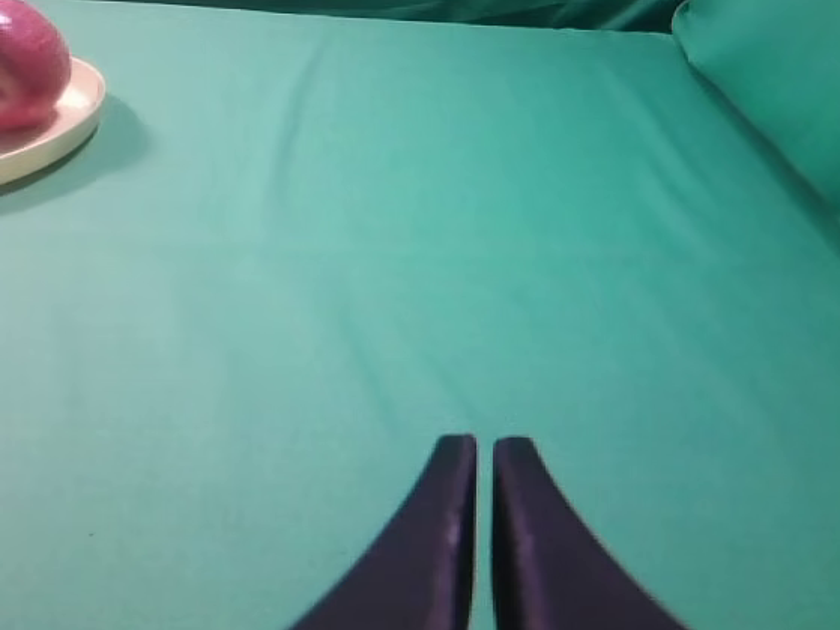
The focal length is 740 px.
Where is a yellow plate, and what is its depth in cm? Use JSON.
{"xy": [35, 149], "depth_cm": 41.7}
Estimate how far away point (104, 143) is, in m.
0.464
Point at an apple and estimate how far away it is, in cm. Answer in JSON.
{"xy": [35, 53], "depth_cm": 42.3}
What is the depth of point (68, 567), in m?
0.245
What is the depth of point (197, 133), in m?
0.482
